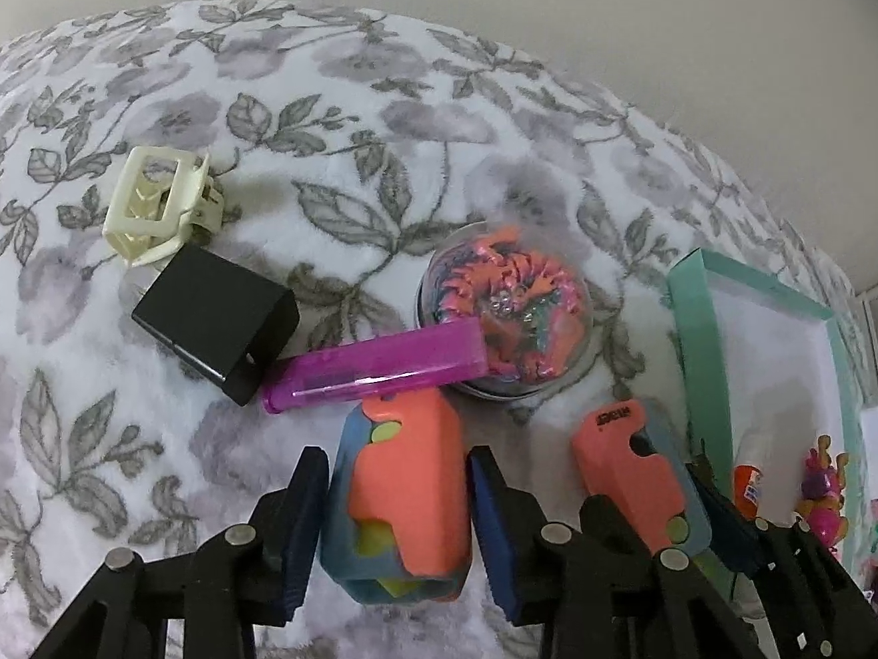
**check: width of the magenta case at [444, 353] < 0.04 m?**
Yes

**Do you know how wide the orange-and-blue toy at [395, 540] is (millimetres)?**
38 mm

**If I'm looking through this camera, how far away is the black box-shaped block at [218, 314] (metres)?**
0.130 m

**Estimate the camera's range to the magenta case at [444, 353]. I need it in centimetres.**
12.5 cm

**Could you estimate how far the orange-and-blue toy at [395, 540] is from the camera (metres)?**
0.096 m

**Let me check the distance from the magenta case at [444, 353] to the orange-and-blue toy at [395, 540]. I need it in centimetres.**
5.7 cm

